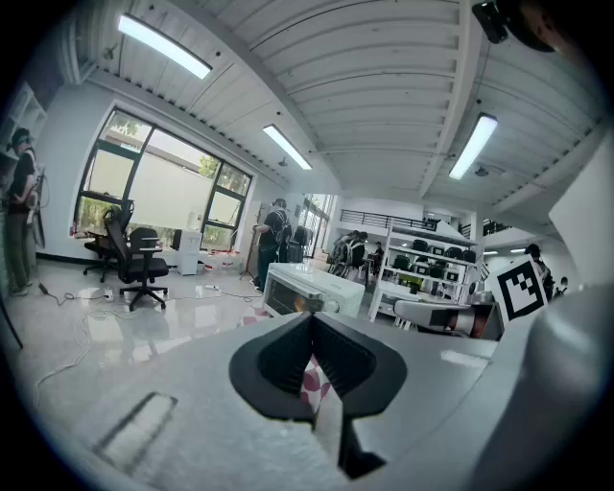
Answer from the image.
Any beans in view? No.
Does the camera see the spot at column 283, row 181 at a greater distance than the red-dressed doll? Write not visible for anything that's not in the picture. not visible
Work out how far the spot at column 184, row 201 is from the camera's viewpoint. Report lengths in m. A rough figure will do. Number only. 2.3
